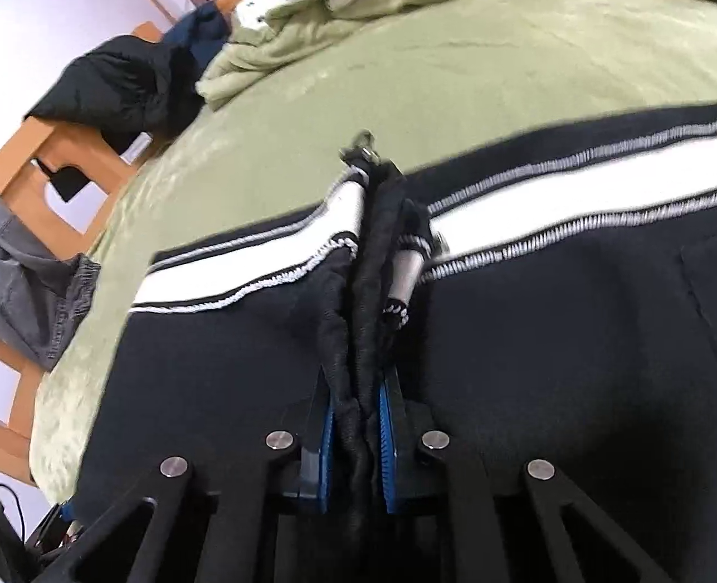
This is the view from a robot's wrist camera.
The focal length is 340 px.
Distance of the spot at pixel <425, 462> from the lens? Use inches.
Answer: 2.8 in.
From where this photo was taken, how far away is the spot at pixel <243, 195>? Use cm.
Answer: 33.1 cm.
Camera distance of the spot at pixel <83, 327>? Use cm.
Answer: 44.4 cm.
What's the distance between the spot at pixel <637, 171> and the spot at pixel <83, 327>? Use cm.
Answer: 69.3 cm.
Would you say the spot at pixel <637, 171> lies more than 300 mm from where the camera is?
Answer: Nope.
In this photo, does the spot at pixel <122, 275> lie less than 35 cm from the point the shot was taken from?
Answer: Nope.
